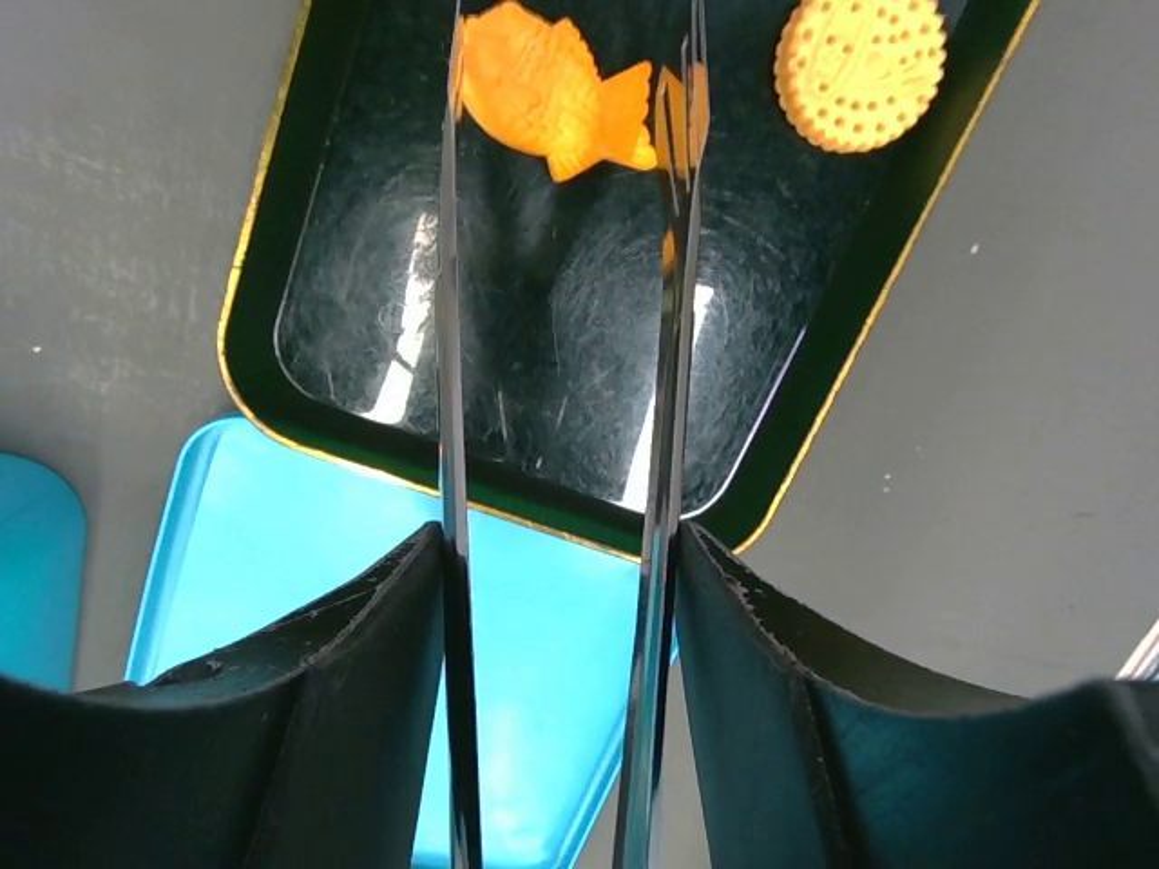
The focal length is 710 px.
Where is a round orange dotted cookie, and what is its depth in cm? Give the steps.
Position in the image: (861, 69)
Opposite edges: (775, 76), (942, 76)
Apparent size = 942 - 775 = 167 px
Real size ≈ 4.9 cm
Distance = focal length · real size / apparent size = 710 · 4.9 / 167 = 20.8 cm
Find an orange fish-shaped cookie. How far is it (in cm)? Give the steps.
Position in the image: (544, 100)
Opposite edges: (459, 44), (654, 150)
Apparent size = √((654 - 459)² + (150 - 44)²) = 222 px
Real size ≈ 6.3 cm
Distance = focal length · real size / apparent size = 710 · 6.3 / 222 = 20.1 cm
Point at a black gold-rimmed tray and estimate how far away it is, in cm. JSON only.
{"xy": [363, 272], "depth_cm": 22.0}
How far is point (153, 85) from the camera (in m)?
0.20
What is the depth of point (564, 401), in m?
0.24
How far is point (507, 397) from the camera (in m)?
0.24
